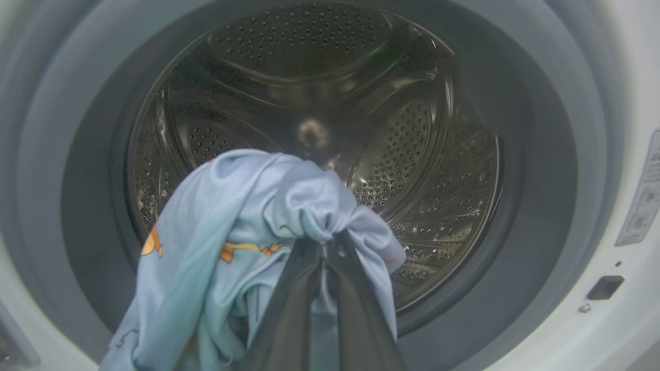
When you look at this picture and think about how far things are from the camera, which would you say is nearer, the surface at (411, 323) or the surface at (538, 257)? surface at (538, 257)
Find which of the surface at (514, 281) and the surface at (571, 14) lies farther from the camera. surface at (514, 281)
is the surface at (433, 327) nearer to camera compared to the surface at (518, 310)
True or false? False.
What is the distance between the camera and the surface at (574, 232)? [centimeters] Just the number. 14
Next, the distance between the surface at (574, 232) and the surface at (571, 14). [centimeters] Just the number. 12
